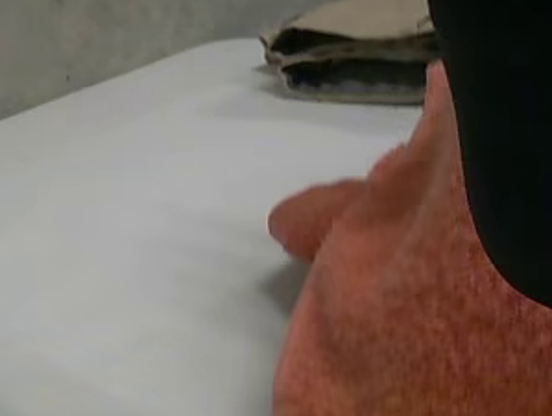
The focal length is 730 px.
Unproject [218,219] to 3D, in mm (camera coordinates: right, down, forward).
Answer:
(-34, 6, 423)

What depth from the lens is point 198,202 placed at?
1.474ft

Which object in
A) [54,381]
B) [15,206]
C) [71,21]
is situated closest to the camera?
[54,381]

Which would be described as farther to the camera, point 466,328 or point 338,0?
point 338,0

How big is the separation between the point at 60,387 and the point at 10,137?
41.4cm

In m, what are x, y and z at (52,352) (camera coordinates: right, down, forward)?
(-0.099, 0.064, 0.312)

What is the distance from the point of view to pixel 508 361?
0.588ft

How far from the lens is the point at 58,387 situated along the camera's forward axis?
0.288 metres

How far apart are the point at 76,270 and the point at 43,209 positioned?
101 millimetres

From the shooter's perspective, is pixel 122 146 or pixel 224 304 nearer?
pixel 224 304

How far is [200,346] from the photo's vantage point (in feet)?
1.003

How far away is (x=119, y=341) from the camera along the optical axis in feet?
1.035

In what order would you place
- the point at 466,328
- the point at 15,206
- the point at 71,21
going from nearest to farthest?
the point at 466,328
the point at 15,206
the point at 71,21

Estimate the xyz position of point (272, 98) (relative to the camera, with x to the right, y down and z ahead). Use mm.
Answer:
(-5, -95, 638)

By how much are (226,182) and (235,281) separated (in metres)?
0.131

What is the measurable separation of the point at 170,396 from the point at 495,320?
141 mm

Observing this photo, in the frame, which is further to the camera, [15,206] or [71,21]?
[71,21]

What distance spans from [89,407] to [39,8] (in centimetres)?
57.1

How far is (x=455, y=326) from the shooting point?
0.184 meters

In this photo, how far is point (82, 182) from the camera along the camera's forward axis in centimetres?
50.5

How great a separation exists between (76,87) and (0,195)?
31.9cm

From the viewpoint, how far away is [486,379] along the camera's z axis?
7.14 inches

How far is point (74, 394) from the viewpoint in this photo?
283mm
